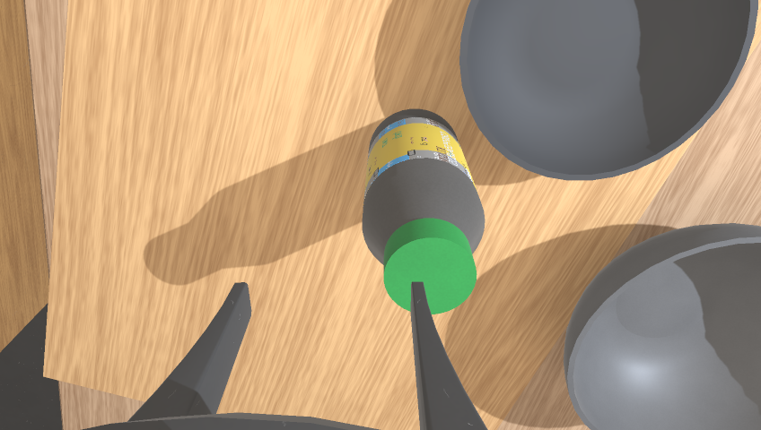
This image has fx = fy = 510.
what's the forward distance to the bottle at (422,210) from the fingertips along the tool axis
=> around 7.6 cm
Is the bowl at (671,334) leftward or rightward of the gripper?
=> right
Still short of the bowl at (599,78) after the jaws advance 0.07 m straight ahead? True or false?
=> true
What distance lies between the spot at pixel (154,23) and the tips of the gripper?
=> around 20.0 cm
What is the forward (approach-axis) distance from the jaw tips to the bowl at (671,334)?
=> around 16.9 cm
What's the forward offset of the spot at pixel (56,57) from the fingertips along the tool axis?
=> around 17.3 cm
